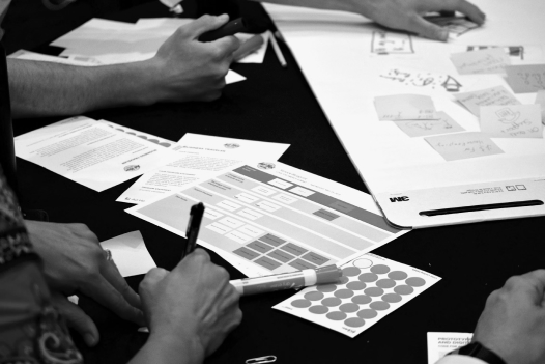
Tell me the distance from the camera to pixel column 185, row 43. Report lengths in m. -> About 1.57 m
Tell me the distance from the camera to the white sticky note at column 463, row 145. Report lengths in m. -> About 1.41 m
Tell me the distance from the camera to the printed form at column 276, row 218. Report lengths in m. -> About 1.26 m
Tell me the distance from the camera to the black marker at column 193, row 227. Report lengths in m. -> About 1.11 m
